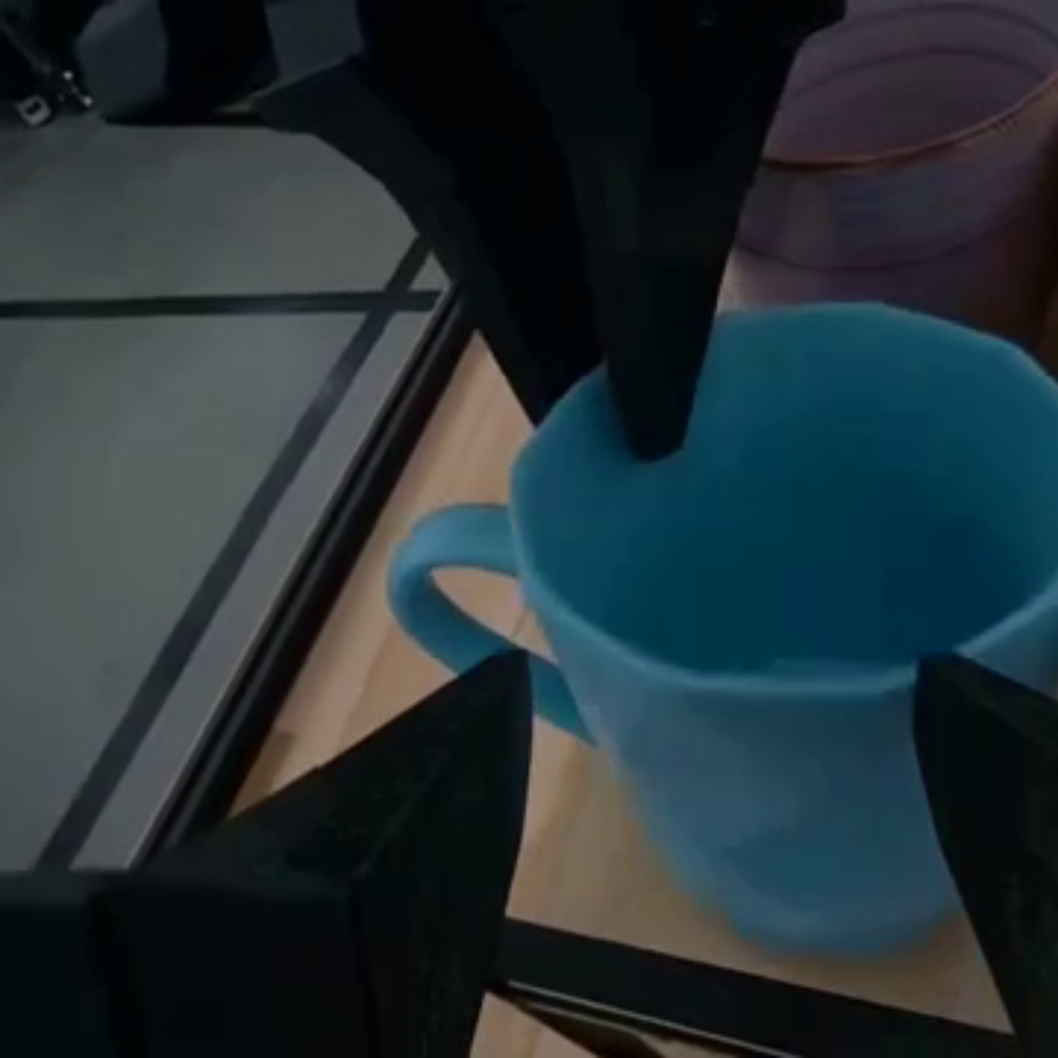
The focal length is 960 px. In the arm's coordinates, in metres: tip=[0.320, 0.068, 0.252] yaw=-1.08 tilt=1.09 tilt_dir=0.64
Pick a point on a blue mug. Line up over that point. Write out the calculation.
Blue mug: pixel (859, 533)
Spot straight below the gripper: (755, 738)
Error right in the picture ≈ 0.017 m
Error up in the picture ≈ 0.060 m
Picture right, in the arm's axes = (cos(yaw), sin(yaw)) = (cos(-1.08), sin(-1.08)) = (0.471, -0.882)
Picture up, in the arm's axes = (-sin(yaw), cos(yaw)) = (0.882, 0.471)
Move = error right × picture right + error up × picture up = 0.017 × (0.471, -0.882) + 0.060 × (0.882, 0.471) = (0.061, 0.013) m
New position = tip + move = (0.320, 0.068) + (0.061, 0.013) = (0.381, 0.081) m
Length of the move = √(0.061² + 0.013²) = 0.062 m
Lined up to begin with (within 0.02 m)? 0.062 ≥ 0.02, so no
